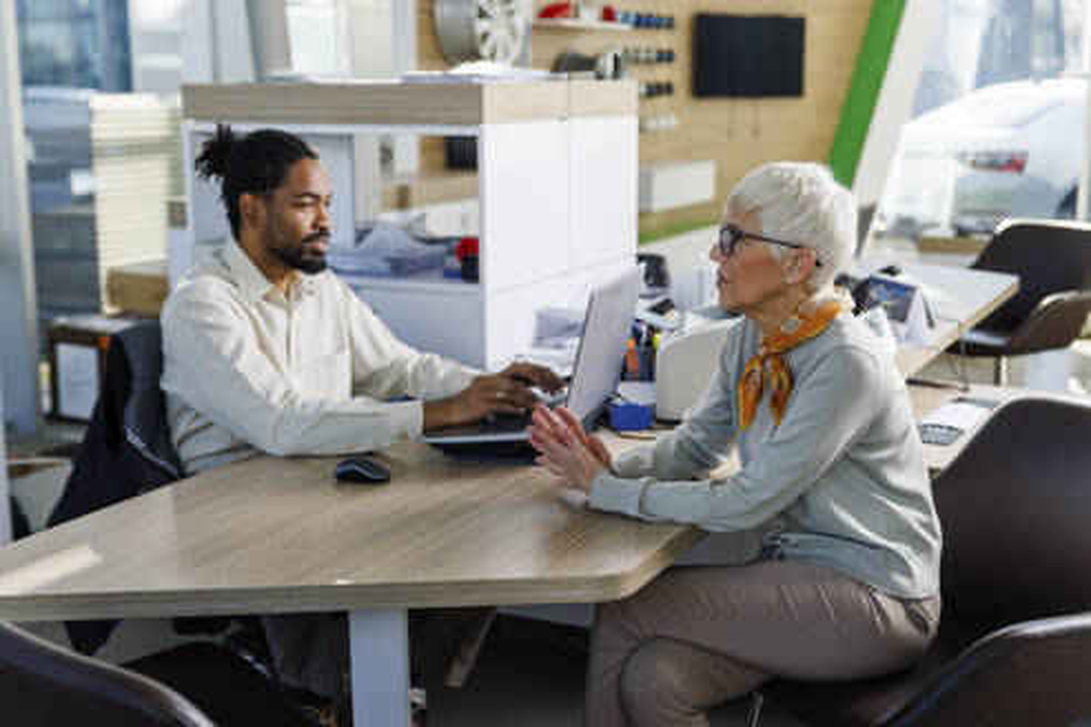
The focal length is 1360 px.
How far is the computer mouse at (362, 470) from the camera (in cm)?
249.6
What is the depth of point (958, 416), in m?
3.203
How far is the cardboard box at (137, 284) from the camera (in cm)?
568.4
